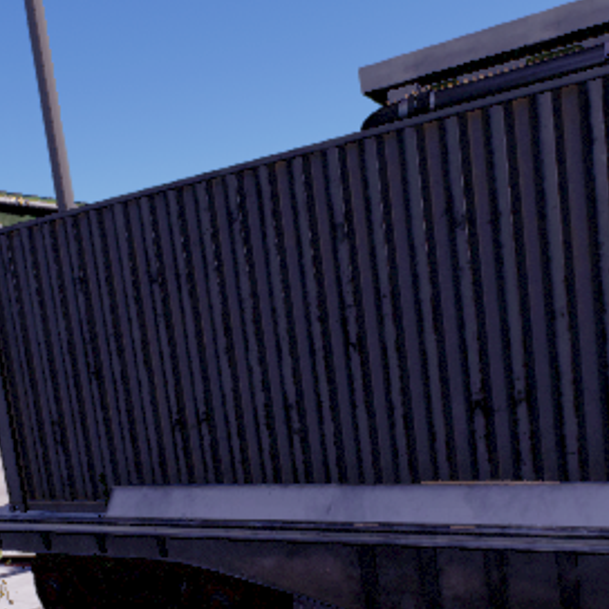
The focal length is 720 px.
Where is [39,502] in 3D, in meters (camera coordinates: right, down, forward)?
(-2.53, 1.91, 6.66)

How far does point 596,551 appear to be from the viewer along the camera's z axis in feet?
13.2

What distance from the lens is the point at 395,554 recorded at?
4.81m

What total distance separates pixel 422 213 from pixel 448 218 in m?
0.18

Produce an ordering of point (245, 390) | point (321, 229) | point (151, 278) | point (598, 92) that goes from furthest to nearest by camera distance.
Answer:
point (151, 278) > point (245, 390) > point (321, 229) > point (598, 92)

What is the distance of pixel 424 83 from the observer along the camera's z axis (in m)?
23.2

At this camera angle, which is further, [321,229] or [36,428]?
[36,428]

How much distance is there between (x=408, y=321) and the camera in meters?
4.87

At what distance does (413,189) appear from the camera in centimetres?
482

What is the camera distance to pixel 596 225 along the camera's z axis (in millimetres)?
4266

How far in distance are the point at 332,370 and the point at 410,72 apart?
1903 cm

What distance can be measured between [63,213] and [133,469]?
2245mm

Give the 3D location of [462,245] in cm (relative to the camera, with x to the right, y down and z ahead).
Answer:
(101, -35, 466)

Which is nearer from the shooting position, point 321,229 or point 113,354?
point 321,229

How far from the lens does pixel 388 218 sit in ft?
16.1

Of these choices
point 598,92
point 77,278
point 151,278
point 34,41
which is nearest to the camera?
point 598,92

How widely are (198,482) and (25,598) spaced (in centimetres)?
441

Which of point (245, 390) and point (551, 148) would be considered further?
point (245, 390)

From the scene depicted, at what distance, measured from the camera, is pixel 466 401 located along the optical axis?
466 cm

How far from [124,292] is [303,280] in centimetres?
171

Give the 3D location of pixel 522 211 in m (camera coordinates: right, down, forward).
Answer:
(1.34, -0.54, 4.50)

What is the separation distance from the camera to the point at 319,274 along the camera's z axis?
204 inches

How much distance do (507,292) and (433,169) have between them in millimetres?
931
